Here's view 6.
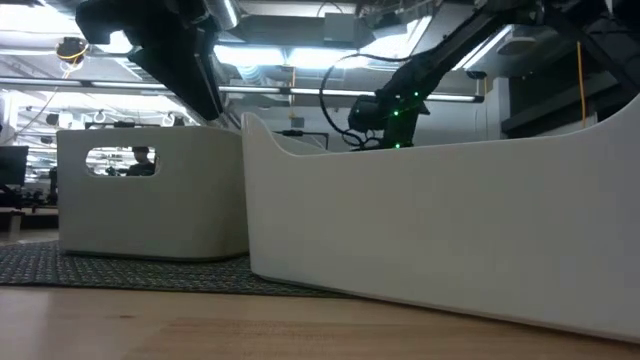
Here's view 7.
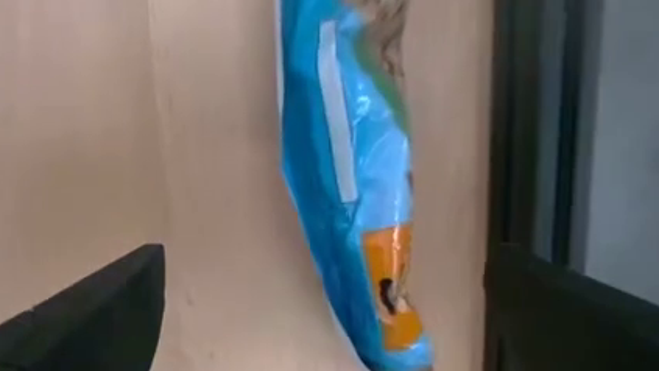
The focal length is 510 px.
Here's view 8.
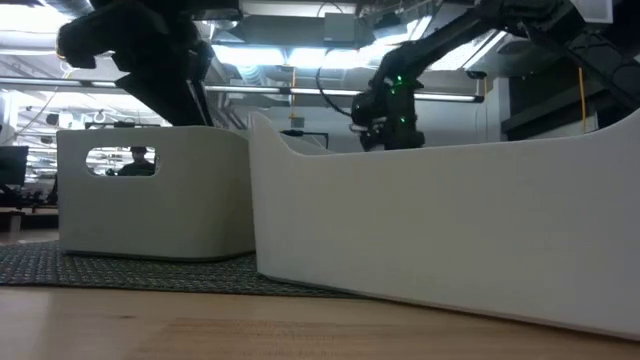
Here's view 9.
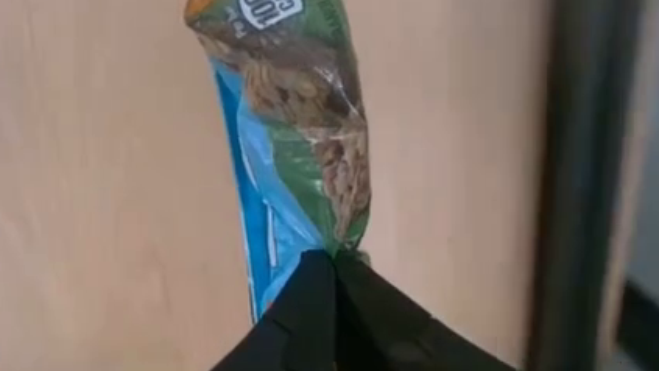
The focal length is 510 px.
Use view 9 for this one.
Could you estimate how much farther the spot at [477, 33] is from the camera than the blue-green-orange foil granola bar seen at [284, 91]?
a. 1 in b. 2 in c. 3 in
c
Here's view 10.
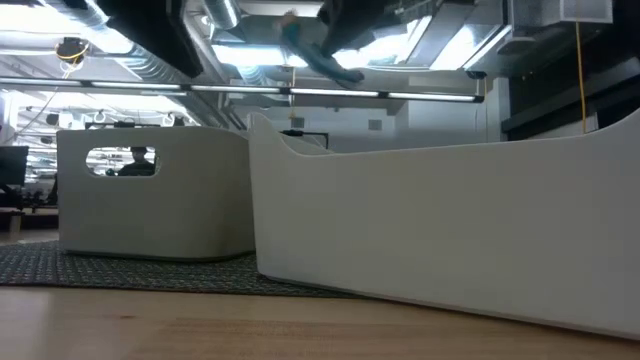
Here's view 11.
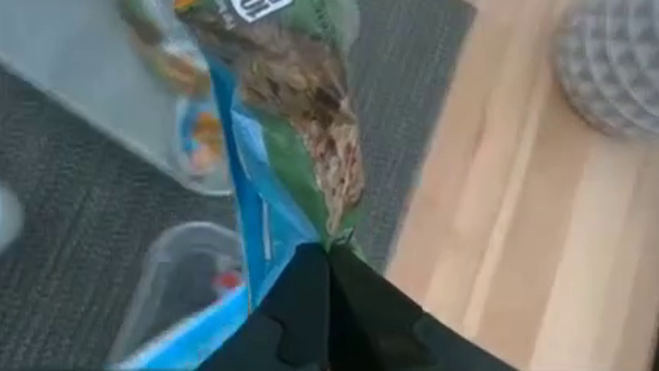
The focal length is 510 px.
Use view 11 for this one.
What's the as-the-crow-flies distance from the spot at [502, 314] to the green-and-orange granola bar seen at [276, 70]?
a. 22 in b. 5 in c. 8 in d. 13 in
d
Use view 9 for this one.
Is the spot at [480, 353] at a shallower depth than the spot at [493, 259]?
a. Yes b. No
a
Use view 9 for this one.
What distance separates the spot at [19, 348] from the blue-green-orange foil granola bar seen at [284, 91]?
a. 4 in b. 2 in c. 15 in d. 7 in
d
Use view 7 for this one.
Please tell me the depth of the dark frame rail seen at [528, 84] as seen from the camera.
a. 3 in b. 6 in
b
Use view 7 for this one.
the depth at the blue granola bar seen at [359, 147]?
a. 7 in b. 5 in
b
